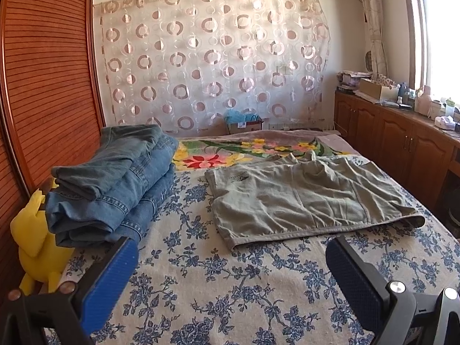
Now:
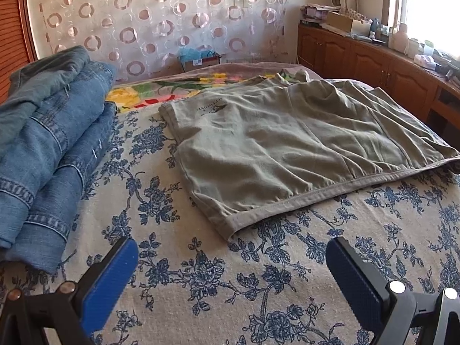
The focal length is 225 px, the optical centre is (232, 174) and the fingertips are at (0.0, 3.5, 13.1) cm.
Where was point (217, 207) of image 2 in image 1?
[229, 233]
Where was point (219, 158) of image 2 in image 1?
[235, 209]
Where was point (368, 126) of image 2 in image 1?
[344, 194]
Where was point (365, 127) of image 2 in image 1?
[341, 195]
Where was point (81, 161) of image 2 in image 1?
[155, 199]
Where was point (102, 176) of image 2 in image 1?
[164, 210]
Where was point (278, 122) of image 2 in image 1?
[279, 190]
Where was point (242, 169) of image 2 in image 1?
[247, 217]
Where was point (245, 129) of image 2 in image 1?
[257, 193]
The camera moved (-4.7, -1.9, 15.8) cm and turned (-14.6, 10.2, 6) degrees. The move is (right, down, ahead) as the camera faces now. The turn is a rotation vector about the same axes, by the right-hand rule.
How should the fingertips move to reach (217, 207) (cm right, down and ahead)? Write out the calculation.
Match in image 1: (229, 233)
Lens distortion: too large to triangulate
Estimated depth ≈ 17.3 cm
Right of the camera = (x − centre x) × depth / focal length = (217 − 232) × 17.3 / 225 = -1.2 cm
Down from the camera = (y − centre y) × depth / focal length = (207 − 174) × 17.3 / 225 = 2.5 cm
Offset = (right, down, depth) − fingertips = (-1.2, 2.5, 17.3) − (0.0, 3.5, 13.1) = (-1.2, -1.0, 4.2) cm
If I closed now, would that point be between the fingertips? no
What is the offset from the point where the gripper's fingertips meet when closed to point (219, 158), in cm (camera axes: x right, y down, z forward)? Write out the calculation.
Match in image 1: (235, 209)
Lens distortion: small
With the camera's turn undone = (235, 209) rotated by (14.6, -10.2, -6) degrees = (195, 153)
Shift in x = 195 − 219 = -24 px
Pixels from centre = 195 − 232 = -37 px
Depth = (focal length × move right − pixels from centre × move ahead) / shift = (225 × (-4.7) − (-37) × 15.8) / (-24) = (-1057.5 − (-584.6)) / (-24) = -472.9 / (-24) = 19.7 cm
Right of the camera = (x − centre x) × depth / focal length = (219 − 232) × 19.7 / 225 = -1.1 cm
Down from the camera = (y − centre y) × depth / focal length = (158 − 174) × 19.7 / 225 = -1.4 cm
Offset = (right, down, depth) − fingertips = (-1.1, -1.4, 19.7) − (0.0, 3.5, 13.1) = (-1.1, -4.9, 6.6) cm
If I closed now, would that point be between the fingertips? no
